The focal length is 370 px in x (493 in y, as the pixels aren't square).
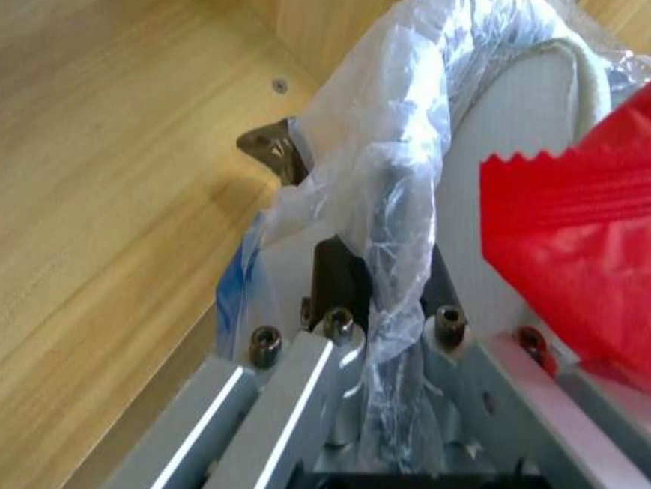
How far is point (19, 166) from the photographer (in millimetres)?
242

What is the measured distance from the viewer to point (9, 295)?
216 mm

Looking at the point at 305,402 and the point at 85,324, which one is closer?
the point at 305,402

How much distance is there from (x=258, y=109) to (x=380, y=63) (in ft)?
0.672

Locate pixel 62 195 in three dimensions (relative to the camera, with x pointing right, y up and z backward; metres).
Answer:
(-0.173, 0.024, -0.244)

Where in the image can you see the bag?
(383, 153)

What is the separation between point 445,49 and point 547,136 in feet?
0.178

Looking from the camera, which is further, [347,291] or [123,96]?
[123,96]

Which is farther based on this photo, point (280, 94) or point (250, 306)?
point (280, 94)

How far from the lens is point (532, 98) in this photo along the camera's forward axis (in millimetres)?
157

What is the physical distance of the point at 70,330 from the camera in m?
0.218

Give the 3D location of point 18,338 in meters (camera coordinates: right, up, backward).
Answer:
(-0.173, -0.040, -0.210)

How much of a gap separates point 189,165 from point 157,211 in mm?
37

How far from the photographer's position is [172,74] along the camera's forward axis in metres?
0.302

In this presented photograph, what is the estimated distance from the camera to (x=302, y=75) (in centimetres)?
34.9

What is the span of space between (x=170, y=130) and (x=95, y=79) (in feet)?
0.205

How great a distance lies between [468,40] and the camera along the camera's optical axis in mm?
147

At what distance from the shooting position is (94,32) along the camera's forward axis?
294 millimetres

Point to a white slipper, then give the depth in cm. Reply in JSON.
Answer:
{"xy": [517, 115], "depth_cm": 15.9}
